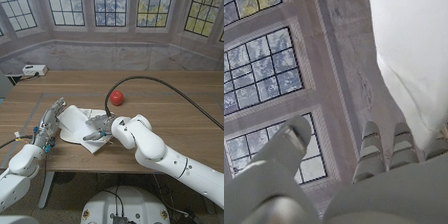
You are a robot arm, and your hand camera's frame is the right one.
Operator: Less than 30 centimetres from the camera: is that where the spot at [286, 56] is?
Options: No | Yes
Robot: No
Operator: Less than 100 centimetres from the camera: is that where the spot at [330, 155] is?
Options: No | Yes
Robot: Yes
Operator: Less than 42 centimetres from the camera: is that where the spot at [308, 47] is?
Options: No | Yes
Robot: No
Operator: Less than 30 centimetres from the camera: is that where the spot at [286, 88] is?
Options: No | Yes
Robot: No
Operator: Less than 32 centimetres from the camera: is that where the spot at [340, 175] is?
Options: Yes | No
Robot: No
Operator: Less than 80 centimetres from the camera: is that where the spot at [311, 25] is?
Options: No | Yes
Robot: Yes
